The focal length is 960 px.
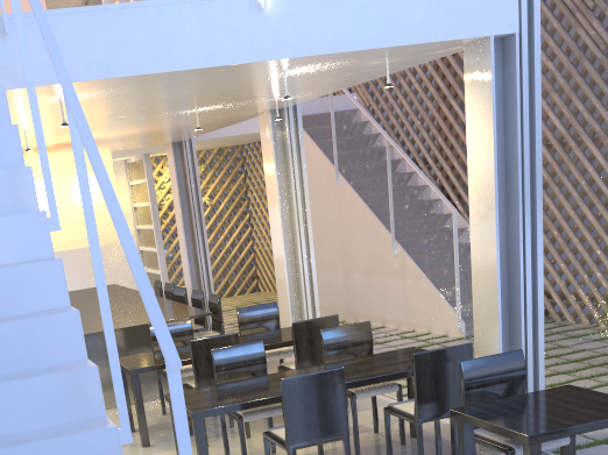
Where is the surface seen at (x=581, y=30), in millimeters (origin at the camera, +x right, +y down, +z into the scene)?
(1311, -863, 5275)

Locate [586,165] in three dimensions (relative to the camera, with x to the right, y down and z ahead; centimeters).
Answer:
(139, -26, 527)

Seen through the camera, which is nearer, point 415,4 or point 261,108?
point 415,4

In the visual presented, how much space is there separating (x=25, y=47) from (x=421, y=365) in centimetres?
141

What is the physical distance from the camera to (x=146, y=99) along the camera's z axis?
335cm

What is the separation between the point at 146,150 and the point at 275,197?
257 centimetres

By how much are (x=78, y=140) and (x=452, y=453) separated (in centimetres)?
198

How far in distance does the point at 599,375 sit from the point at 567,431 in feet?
6.51

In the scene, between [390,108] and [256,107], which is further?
[390,108]

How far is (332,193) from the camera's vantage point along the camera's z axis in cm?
643

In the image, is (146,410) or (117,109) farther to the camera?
(146,410)

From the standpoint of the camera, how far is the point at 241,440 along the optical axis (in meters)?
3.15

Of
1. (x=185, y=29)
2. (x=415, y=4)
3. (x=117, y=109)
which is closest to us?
(x=185, y=29)

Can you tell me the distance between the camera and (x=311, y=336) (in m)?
3.79

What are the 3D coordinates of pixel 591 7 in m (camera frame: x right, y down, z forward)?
(1.33, -0.95, 5.22)

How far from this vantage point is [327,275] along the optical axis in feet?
21.6

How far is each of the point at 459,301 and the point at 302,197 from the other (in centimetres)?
109

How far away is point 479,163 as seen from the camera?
3.12 meters

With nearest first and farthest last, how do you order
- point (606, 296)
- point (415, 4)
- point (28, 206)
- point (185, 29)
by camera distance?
1. point (28, 206)
2. point (185, 29)
3. point (415, 4)
4. point (606, 296)

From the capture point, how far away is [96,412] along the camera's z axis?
5.66 feet

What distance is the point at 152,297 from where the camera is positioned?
1294 mm

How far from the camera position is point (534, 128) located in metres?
3.10

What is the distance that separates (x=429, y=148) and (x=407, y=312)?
3.99 ft
